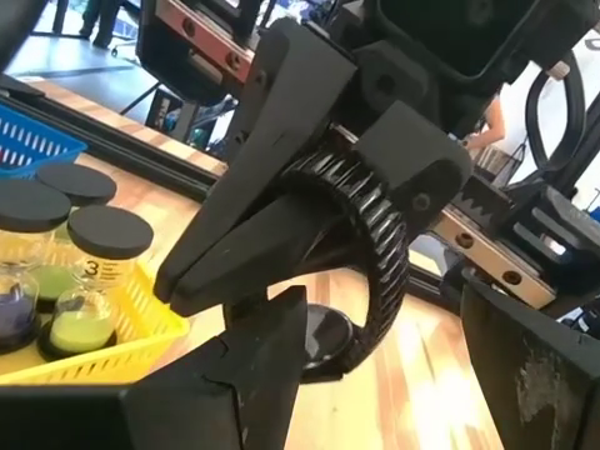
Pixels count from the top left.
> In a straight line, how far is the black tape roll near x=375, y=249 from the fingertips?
1.6 cm
